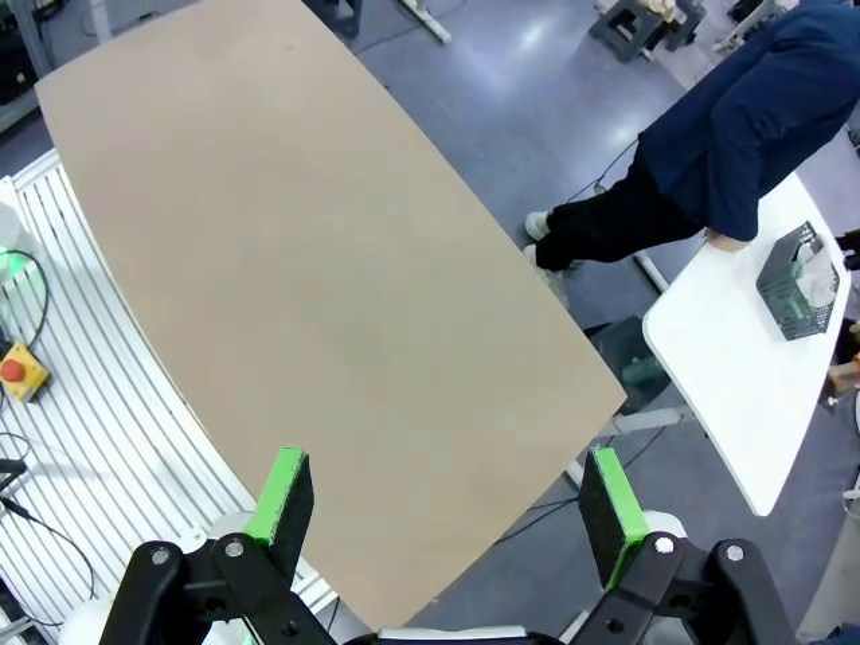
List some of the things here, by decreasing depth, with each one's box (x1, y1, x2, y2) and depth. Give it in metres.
1. gray plastic stool: [589, 0, 664, 62], 2.696 m
2. gray plastic basket: [757, 222, 833, 340], 1.028 m
3. white tissue: [797, 243, 836, 308], 1.006 m
4. white table: [607, 175, 849, 516], 0.989 m
5. white table: [0, 150, 336, 622], 0.680 m

